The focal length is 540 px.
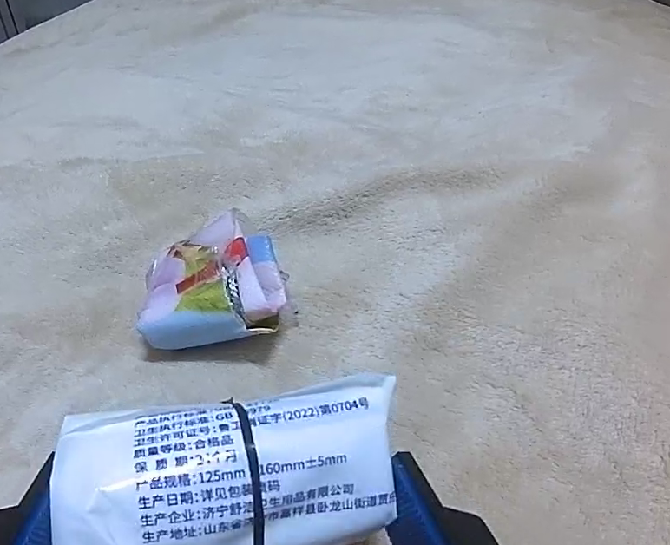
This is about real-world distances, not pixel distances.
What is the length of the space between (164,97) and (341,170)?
0.533ft

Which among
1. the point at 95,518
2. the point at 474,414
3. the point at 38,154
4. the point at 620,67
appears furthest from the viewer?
the point at 620,67

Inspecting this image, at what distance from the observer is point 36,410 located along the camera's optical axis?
0.519ft

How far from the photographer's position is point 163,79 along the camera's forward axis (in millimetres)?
366

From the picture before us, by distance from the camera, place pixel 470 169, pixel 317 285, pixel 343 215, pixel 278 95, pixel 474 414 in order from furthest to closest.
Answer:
pixel 278 95, pixel 470 169, pixel 343 215, pixel 317 285, pixel 474 414

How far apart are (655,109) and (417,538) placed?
0.400m

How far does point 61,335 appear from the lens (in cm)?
18.1

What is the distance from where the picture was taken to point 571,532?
5.16 inches

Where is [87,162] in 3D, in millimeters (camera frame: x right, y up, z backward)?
(-135, 64, -270)

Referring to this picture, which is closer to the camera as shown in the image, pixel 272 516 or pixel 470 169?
pixel 272 516

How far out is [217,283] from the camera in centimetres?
17.0

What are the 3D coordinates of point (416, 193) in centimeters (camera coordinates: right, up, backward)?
(3.6, 3.5, -23.3)

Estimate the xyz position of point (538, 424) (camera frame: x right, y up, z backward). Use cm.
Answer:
(6.7, -4.6, -15.8)

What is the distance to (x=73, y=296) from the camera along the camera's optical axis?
0.639ft

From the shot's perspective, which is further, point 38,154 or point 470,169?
point 38,154

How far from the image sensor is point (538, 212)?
231 millimetres

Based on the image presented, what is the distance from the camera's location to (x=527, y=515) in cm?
13.6

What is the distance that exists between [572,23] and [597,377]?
0.534m

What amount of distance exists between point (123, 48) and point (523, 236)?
412mm

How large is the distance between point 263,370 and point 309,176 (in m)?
0.103

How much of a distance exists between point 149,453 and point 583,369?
14.7 centimetres

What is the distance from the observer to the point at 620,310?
19.1 centimetres
